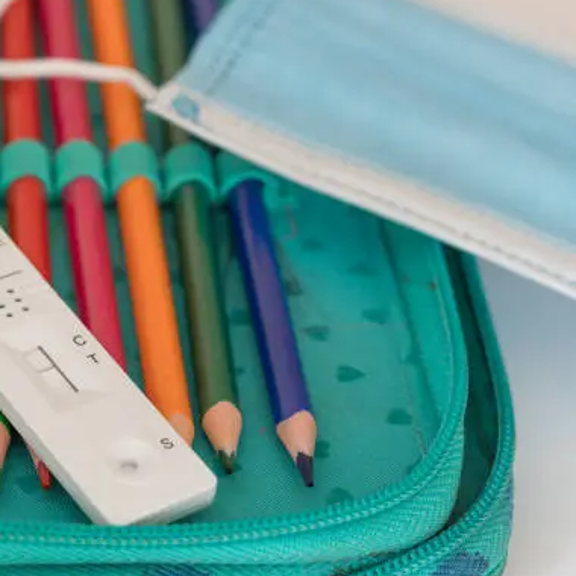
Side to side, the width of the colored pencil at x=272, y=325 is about 0.7 cm.
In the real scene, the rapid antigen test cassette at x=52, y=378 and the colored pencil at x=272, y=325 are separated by 4.6 cm, point to point.
